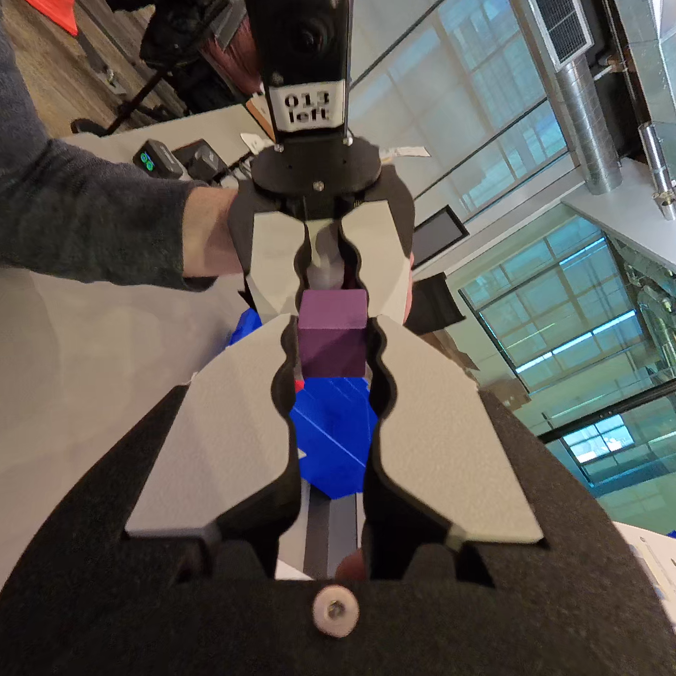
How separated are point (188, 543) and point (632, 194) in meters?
5.39

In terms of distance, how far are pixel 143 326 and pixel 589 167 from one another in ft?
17.49

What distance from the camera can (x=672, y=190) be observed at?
346.6 cm

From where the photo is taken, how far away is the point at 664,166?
333.2cm

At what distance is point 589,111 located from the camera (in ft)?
13.09

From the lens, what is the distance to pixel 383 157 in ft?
7.65

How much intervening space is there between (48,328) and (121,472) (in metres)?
0.40

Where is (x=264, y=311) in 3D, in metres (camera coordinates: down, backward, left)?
(-0.011, -0.169, 0.033)

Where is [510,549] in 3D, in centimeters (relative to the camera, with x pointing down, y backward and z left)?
(3.4, -6.0, -2.8)

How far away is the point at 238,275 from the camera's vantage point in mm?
757

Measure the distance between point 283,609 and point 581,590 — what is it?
4.3 cm

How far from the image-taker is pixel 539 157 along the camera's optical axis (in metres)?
4.95

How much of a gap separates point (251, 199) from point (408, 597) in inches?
7.87

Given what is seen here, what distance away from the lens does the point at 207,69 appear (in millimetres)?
1983

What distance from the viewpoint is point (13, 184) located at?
0.31 meters

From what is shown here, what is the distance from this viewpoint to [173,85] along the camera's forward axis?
205.3 centimetres

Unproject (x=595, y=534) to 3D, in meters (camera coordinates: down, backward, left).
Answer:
(0.033, -0.062, -0.043)
